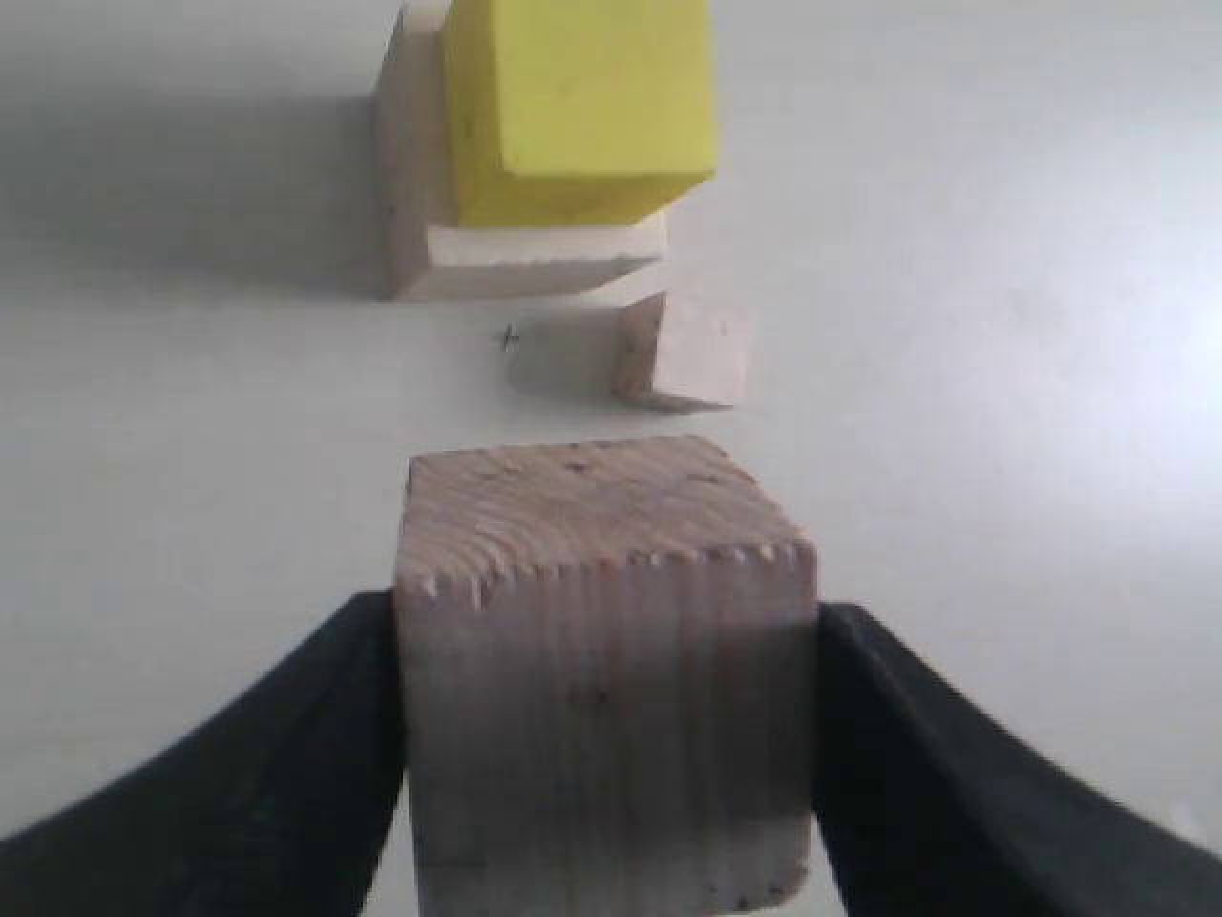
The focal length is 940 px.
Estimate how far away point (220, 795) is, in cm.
7.3
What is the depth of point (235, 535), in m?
0.338
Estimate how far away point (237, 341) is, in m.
0.340
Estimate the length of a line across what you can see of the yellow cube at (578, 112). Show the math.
Actual size: about 7.7 cm
Opposite edges: (449, 112), (713, 112)
Size in the image = 713 - 449 = 264 px
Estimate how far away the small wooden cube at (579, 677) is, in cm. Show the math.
Actual size: about 4.5 cm
Opposite edges: (403, 677), (812, 677)
Size in the image = 812 - 403 = 409 px
Depth = focal length * actual size / size in the image = 940 * 4.5 / 409 = 10.3 cm
